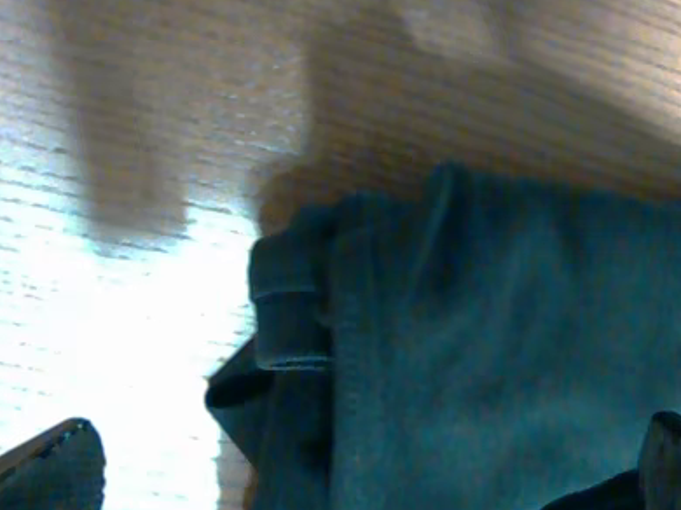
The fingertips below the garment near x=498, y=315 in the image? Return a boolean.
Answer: True.
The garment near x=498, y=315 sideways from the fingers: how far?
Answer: About 3.4 centimetres right, I think.
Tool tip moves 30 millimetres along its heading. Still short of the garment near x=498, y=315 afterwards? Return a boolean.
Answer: true
